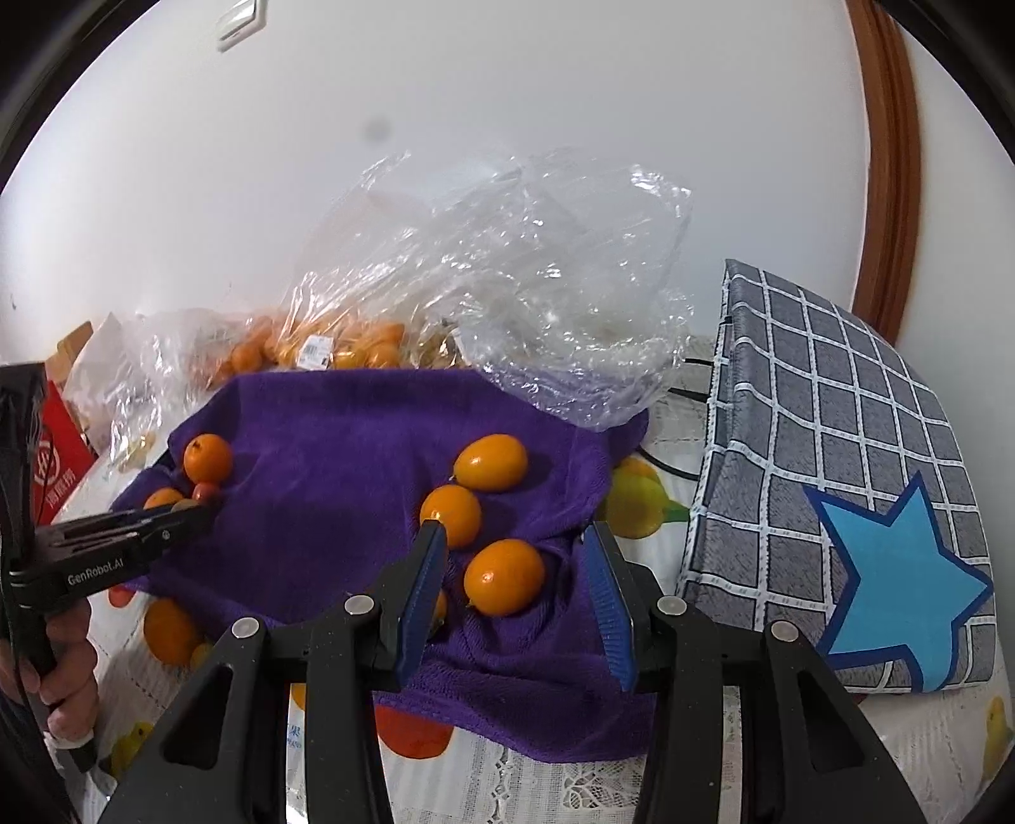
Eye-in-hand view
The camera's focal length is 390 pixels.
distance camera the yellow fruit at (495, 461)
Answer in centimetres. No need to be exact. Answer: Approximately 21 centimeters.
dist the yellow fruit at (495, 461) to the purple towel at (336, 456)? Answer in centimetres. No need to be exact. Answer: ~13 centimeters
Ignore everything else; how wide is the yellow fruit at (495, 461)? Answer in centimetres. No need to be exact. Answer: Probably around 4 centimeters.
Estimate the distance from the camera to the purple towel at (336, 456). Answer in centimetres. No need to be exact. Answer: Roughly 26 centimeters from the viewpoint.
